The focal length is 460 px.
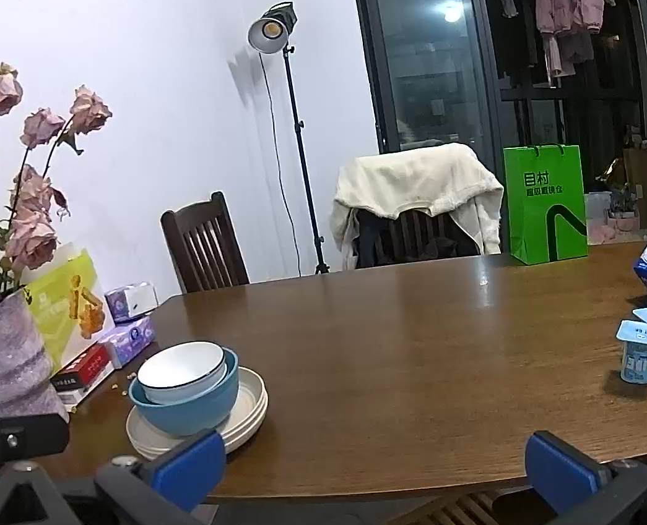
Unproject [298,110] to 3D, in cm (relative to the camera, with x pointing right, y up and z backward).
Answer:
(-13.5, 75.9, -221.4)

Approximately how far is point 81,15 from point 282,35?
1.139 meters

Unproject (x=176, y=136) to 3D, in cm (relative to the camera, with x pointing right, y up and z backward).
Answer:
(-48.9, 42.4, -143.7)

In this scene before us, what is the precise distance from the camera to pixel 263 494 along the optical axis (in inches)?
17.39

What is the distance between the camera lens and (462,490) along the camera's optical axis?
1.310 ft

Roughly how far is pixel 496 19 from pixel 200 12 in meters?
2.486

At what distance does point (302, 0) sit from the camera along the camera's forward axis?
2.113 m

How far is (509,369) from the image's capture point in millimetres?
581

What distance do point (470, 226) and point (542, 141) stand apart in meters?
2.615

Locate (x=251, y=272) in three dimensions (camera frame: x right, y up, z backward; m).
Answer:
(-0.307, -0.038, -1.935)

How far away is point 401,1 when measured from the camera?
2.222 meters

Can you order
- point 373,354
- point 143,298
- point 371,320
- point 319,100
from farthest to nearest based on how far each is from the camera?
point 319,100, point 143,298, point 371,320, point 373,354

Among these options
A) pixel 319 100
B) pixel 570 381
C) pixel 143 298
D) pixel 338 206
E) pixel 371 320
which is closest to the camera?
pixel 570 381

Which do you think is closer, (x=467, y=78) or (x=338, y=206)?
(x=338, y=206)

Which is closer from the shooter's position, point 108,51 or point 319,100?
point 108,51

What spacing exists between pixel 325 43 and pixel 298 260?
113.3 cm

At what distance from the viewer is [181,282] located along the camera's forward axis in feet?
4.490

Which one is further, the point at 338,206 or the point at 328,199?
the point at 328,199

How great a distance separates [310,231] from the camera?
90.37 inches

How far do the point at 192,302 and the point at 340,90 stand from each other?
1.498 m

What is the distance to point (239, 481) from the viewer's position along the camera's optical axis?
1.538 feet

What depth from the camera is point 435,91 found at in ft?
7.718

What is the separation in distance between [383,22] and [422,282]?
1.885 metres
